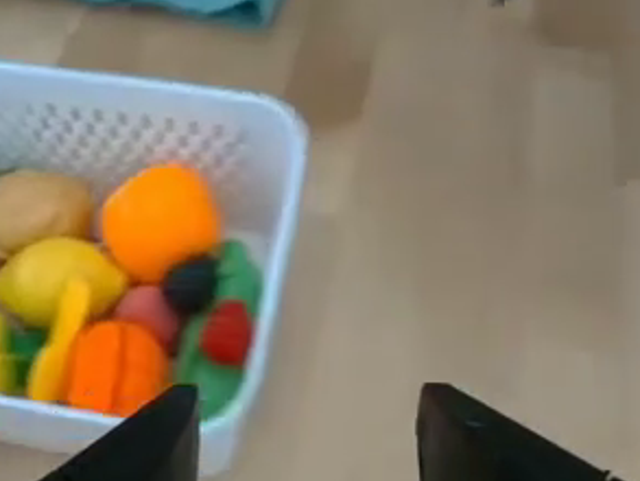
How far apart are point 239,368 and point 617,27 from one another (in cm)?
34.3

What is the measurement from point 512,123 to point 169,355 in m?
0.24

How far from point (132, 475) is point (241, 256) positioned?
0.24 meters

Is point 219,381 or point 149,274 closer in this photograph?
point 219,381

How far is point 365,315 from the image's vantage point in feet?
1.11

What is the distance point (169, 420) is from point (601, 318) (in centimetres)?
30.2

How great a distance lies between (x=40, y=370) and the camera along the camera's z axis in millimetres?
260

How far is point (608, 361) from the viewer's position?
0.33 meters

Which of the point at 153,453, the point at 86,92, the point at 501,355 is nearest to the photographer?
the point at 153,453

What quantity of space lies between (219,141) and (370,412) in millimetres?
137

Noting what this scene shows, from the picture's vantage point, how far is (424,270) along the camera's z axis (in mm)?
355

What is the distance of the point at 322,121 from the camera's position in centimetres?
40.6

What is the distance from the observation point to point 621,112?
42.4 cm

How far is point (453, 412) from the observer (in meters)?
0.09

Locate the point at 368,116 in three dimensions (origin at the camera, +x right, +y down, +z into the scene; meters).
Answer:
(0.026, -0.069, 0.410)

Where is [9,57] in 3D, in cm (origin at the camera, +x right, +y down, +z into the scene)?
(-18.9, -11.1, 42.0)

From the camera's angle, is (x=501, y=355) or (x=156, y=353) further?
(x=501, y=355)

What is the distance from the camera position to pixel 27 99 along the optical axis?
0.31m

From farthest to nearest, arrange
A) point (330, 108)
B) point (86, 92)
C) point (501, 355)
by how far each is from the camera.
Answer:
1. point (330, 108)
2. point (501, 355)
3. point (86, 92)

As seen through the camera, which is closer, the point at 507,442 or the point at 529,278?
the point at 507,442

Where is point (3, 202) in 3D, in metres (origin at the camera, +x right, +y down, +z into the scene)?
(-0.142, -0.017, 0.306)

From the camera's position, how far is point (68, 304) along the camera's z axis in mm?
277

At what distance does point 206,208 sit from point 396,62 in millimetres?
183
